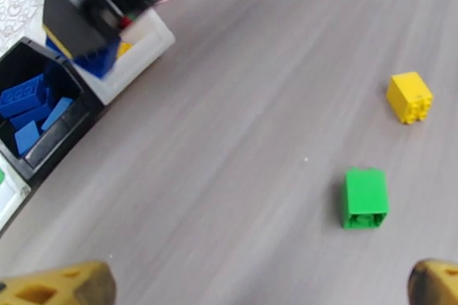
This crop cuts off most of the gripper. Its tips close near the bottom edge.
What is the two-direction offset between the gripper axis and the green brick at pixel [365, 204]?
81 mm right / 80 mm down
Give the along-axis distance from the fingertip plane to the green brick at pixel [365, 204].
126 mm
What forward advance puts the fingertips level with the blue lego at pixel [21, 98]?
247 mm
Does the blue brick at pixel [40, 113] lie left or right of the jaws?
left
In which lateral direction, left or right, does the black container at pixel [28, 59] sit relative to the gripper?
left
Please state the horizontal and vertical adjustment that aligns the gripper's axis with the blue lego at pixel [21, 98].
280 mm left / 40 mm down
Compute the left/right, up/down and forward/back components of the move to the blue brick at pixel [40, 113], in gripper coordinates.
265 mm left / 67 mm down / 260 mm forward
